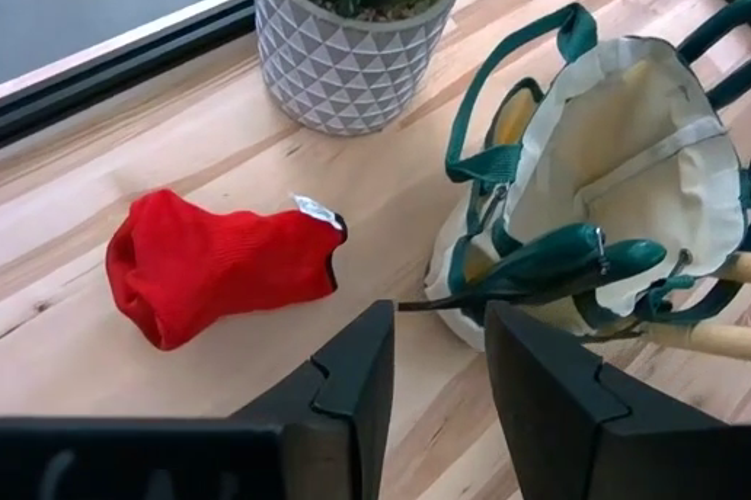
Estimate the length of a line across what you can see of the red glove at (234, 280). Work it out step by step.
Physical size ≈ 13.0 cm
Endpoints: (107, 261), (325, 294)
Size in pixels = √((325 - 107)² + (294 - 261)²) = 220 px
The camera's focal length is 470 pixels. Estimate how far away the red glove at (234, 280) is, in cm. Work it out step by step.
Distance = focal length · physical size / size in pixels = 470 · 13.0 / 220 = 27.8 cm
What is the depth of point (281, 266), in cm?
29.0
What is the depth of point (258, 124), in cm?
36.8
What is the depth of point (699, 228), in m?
0.281
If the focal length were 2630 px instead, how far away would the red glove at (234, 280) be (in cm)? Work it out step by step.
Distance = focal length · physical size / size in pixels = 2630 · 13.0 / 220 = 155.4 cm
